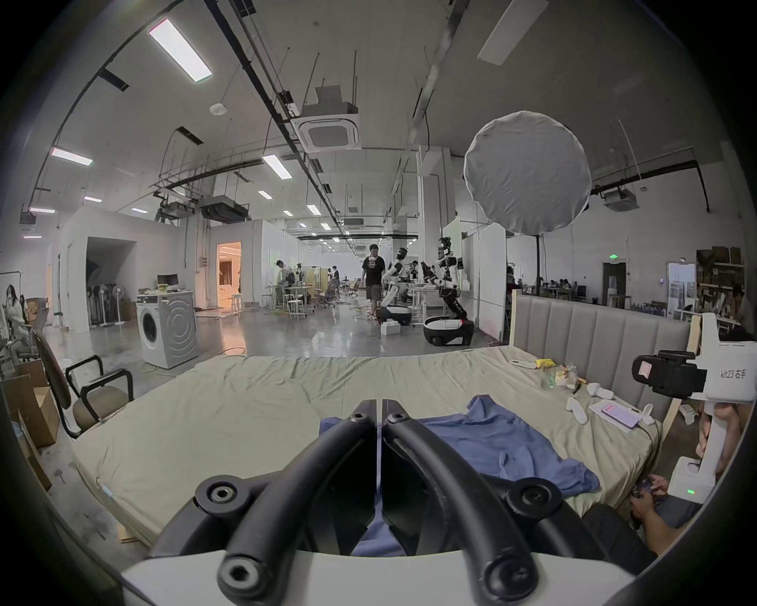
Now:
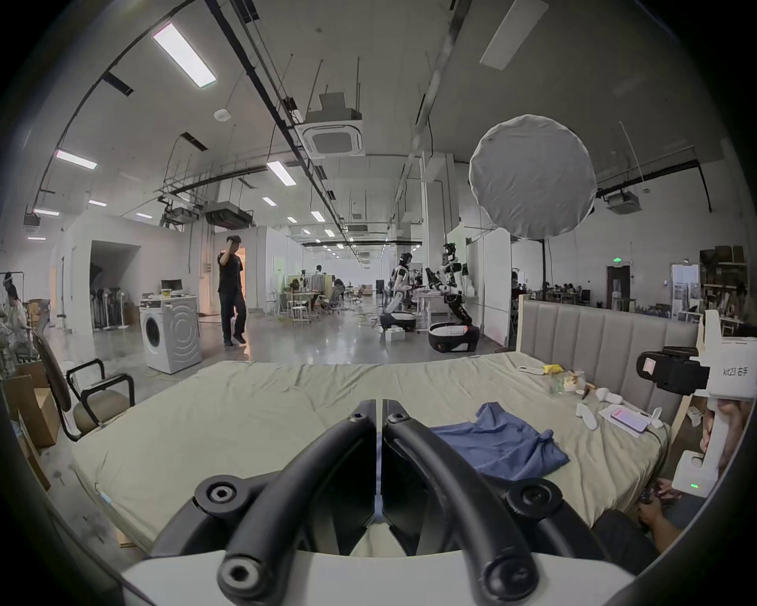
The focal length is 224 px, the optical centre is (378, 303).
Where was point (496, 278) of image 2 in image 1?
[492, 272]
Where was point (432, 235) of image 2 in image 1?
[428, 229]
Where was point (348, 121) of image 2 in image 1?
[344, 115]
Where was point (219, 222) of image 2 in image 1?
[215, 216]
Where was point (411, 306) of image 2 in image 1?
[407, 300]
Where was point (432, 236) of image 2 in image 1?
[428, 230]
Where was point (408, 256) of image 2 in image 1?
[404, 250]
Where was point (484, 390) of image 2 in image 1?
[476, 383]
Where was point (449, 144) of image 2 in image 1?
[446, 138]
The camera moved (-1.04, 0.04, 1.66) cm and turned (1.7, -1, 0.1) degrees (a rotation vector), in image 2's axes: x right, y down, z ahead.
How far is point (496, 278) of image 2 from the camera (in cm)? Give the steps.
In image 1: (492, 272)
Lens distortion: too large to triangulate
Estimated depth ≈ 310.8 cm
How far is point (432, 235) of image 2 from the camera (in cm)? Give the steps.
In image 1: (428, 229)
Lens distortion: small
Without the rotation = (428, 229) rotated by (-1.7, 1, -0.1) degrees = (432, 236)
Shift in y = 236 − 235 = 1 px, too small to triangulate
Estimated depth ≈ 608.2 cm
